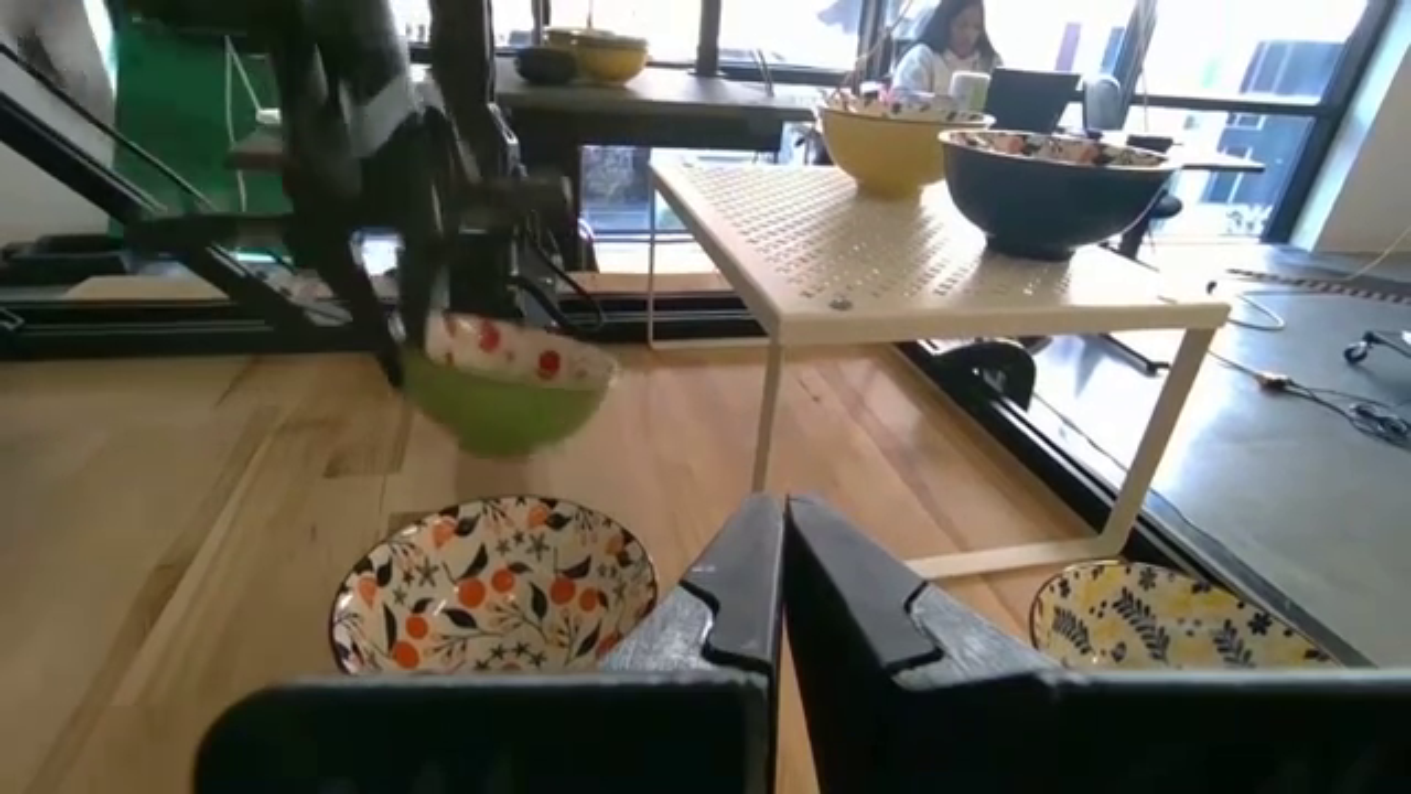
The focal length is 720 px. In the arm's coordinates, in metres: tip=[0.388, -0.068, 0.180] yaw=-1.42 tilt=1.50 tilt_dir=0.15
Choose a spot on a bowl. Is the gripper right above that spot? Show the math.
Bowl: pixel (508, 587)
Where the gripper would land: below the image
Offset right in the image ~ -0.099 m
Offset up in the image ~ 0.167 m
Image right, in the arm's axes = (cos(yaw), sin(yaw)) = (cos(-1.42), sin(-1.42)) = (0.150, -0.989)
Image up, in the arm's axes = (-sin(yaw), cos(yaw)) = (0.989, 0.150)
Move = offset right * image right + offset up * image up = -0.099 * (0.150, -0.989) + 0.167 * (0.989, 0.150) = (0.150, 0.123) m
Goal = tip + move = (0.388, -0.068) + (0.150, 0.123) = (0.538, 0.055) m
Distance to move = sqrt(0.150**2 + 0.123**2) = 0.194 m
Lined up (within 0.02 m)? 0.194 >= 0.02, so no
